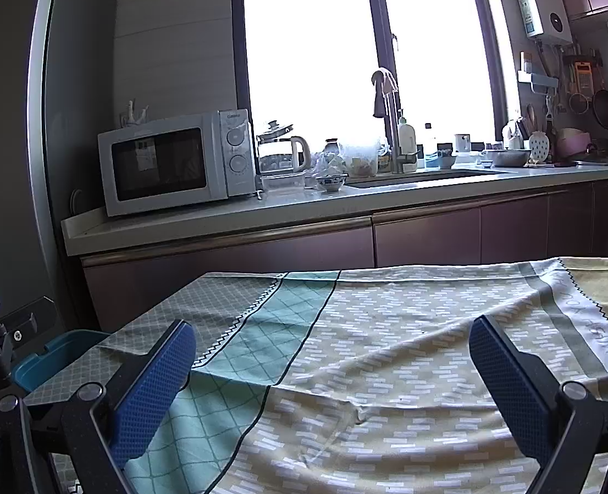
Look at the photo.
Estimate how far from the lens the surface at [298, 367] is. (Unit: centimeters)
29.7 cm.
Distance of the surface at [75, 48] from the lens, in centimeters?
It's roughly 68.4 cm from the lens.
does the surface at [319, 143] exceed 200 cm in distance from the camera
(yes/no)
no
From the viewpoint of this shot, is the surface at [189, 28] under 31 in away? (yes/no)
no
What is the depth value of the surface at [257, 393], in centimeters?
Looks like 25.6 cm.
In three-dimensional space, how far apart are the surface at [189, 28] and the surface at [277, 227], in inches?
Roughly 37.3 in.
